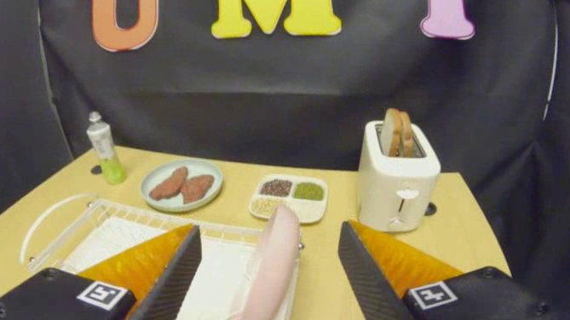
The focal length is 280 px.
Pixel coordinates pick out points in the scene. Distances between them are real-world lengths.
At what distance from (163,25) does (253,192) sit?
0.57m

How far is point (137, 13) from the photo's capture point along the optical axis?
596 millimetres

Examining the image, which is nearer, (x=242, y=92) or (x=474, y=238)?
(x=474, y=238)

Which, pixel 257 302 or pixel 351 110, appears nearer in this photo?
pixel 257 302

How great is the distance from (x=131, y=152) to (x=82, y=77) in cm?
36.6

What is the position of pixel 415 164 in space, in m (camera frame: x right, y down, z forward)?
(0.214, 0.015, 0.417)

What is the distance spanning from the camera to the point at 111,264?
9.2 centimetres

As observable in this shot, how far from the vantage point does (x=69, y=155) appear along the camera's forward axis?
2.836 feet

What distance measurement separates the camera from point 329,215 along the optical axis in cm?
54.9

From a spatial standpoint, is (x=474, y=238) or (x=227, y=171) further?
(x=227, y=171)

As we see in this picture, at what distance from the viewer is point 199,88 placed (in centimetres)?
71.4

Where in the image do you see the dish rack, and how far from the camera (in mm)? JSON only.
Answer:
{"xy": [198, 306], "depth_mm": 338}

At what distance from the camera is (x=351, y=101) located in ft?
2.25

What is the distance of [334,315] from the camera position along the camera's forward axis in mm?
337

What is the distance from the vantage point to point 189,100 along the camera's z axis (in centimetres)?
73.7

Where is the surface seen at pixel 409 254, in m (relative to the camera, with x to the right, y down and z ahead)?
(0.057, 0.052, 0.111)

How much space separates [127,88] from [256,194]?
56.4 centimetres

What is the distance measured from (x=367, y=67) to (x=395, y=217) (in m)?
0.42
